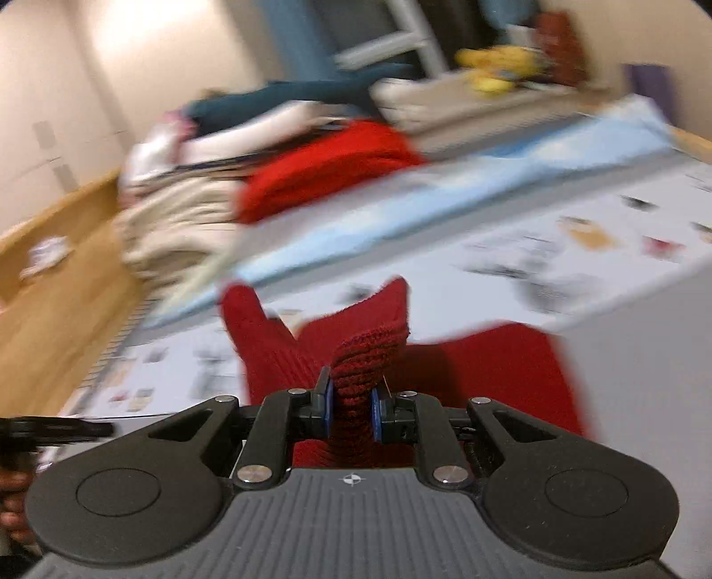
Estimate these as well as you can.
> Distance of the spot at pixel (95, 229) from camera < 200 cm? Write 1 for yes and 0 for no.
1
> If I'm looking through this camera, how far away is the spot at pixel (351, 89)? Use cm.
Approx. 94.4 cm.
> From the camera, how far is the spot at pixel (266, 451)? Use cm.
Approx. 6.3 cm.
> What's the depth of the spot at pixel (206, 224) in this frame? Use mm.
Approx. 1046 mm.
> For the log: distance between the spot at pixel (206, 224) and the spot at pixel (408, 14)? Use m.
Approx. 1.870 m.
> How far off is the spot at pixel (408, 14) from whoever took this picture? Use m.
Approx. 1.605 m.
